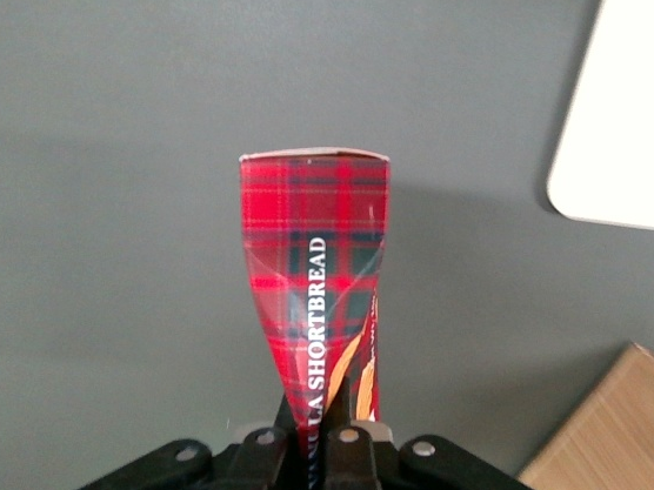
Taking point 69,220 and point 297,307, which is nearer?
point 297,307

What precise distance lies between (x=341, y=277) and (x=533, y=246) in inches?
15.88

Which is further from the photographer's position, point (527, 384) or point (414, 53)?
point (527, 384)

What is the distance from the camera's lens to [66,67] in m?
0.421

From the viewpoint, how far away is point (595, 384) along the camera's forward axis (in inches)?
21.59

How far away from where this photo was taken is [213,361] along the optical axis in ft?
1.760

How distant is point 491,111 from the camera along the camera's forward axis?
431 millimetres

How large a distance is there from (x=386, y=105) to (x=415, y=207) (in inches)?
4.20

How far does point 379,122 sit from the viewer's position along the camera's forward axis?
43.6 centimetres

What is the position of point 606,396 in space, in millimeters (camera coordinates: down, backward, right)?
(182, -526, 335)

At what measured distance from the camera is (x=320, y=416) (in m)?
0.133

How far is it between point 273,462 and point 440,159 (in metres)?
0.389

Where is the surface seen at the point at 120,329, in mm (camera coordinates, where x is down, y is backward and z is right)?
(95, -521, -232)

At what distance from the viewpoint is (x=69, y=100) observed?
16.99 inches

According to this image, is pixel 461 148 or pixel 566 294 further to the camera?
pixel 566 294

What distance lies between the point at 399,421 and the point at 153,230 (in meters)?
0.370

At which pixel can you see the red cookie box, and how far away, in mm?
(315, 302), 141 mm

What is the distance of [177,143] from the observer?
17.55 inches
